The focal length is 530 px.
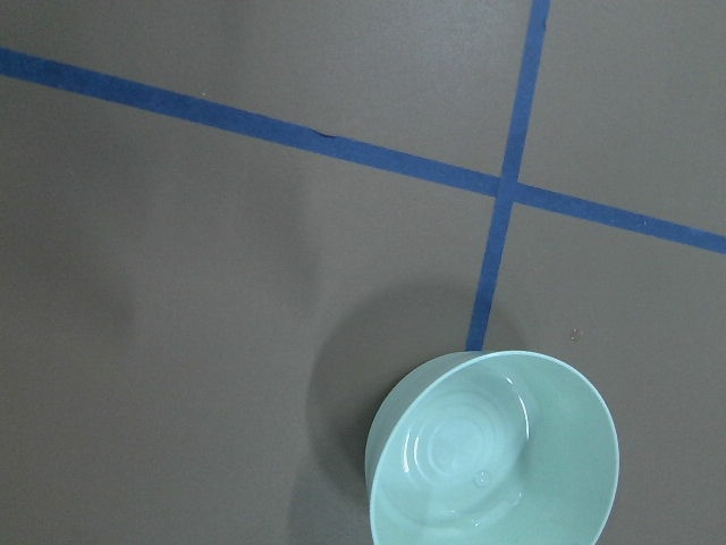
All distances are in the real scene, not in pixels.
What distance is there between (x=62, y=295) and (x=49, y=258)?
1.6cm

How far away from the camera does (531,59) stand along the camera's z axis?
0.844 ft

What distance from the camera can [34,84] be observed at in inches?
7.96

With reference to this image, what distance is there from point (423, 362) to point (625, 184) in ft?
0.474

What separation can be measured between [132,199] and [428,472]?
186mm

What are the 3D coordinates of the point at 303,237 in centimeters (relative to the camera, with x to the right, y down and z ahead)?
(-2.7, -1.7, 23.6)

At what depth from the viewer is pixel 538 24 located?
257 millimetres

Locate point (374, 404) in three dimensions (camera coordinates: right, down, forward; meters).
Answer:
(0.006, 0.063, 0.254)

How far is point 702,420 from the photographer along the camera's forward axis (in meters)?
0.312

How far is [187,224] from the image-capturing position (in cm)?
22.3

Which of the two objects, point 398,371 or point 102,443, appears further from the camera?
point 398,371

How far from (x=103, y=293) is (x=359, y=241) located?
11.1cm

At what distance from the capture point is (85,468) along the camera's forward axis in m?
0.221

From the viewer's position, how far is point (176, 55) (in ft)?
0.705

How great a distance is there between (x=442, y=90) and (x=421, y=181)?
43 millimetres

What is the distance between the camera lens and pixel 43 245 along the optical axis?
0.685 ft

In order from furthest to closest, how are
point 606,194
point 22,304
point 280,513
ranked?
point 606,194
point 280,513
point 22,304

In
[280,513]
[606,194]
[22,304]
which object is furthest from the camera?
[606,194]

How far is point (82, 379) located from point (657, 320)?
0.959 ft

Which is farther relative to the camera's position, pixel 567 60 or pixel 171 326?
pixel 567 60

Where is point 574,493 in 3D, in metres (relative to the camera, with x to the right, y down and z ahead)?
(0.102, 0.105, 0.254)

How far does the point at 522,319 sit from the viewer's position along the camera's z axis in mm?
271

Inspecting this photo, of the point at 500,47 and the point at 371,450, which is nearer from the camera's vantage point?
the point at 371,450
